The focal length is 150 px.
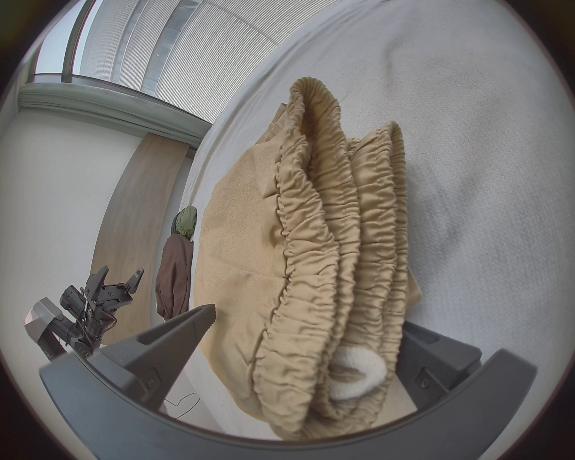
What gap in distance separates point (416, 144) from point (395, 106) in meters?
0.039

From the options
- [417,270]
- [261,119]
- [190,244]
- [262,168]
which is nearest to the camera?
[417,270]

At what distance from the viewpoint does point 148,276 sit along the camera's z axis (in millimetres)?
688

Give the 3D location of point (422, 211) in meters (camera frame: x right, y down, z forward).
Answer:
(0.069, -0.009, 0.063)

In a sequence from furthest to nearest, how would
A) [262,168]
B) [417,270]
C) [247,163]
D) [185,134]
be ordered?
[185,134], [247,163], [262,168], [417,270]

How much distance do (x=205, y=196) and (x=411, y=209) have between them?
46.2cm

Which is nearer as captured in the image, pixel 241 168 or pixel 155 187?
pixel 241 168

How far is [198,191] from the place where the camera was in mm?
508

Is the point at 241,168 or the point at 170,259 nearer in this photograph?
the point at 241,168

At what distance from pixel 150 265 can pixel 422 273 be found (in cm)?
110.1

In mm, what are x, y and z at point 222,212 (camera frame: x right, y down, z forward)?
(-67, -18, 154)

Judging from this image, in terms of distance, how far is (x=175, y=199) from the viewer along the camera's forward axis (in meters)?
0.948

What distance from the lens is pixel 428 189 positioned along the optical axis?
62 millimetres

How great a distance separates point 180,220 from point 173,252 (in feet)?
0.347

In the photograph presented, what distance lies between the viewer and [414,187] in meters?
0.067

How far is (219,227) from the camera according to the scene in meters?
0.152

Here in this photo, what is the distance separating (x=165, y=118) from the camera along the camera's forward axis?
80.2cm

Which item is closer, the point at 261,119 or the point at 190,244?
the point at 261,119

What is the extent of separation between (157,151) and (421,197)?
1488 millimetres

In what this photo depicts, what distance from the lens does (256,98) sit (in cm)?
31.7

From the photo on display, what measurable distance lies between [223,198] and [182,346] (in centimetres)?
13.9

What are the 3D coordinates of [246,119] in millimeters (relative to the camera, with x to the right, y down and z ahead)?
(-97, -260, 314)

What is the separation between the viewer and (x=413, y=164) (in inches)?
2.70
